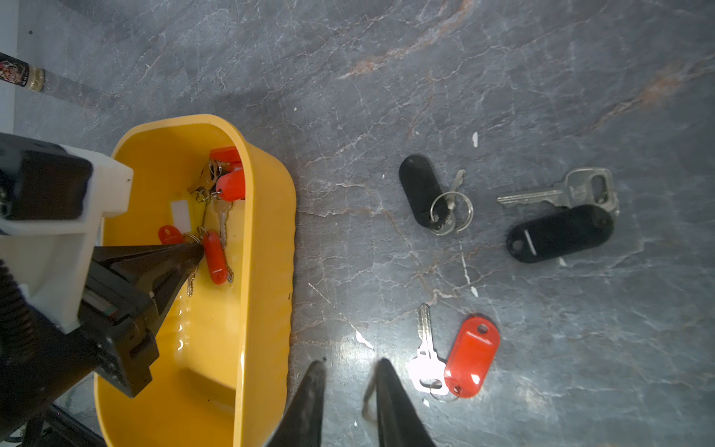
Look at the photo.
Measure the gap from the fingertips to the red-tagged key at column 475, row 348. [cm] 10.0 centimetres
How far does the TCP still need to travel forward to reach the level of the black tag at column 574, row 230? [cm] 5.9 centimetres
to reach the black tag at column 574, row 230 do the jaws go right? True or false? True
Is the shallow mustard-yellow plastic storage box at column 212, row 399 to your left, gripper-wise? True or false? True
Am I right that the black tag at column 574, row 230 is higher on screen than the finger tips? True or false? True
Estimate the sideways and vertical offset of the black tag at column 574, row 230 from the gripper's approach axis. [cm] Right 12.2 centimetres, up 2.3 centimetres
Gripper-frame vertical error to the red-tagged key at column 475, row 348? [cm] Down 4.6 centimetres
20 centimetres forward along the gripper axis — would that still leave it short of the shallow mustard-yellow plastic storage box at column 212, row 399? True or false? False
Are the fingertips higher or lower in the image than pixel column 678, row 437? Higher
